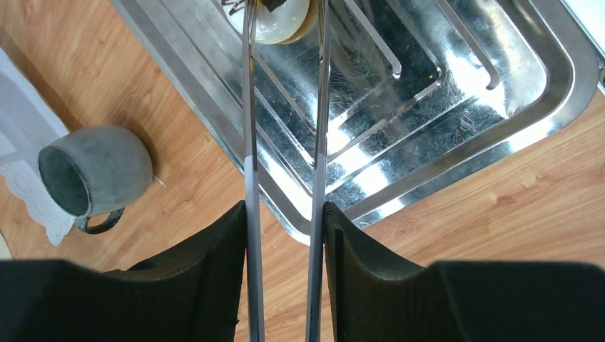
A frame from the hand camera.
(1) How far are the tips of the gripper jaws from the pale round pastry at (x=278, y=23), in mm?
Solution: 147
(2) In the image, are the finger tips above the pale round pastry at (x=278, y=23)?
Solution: no
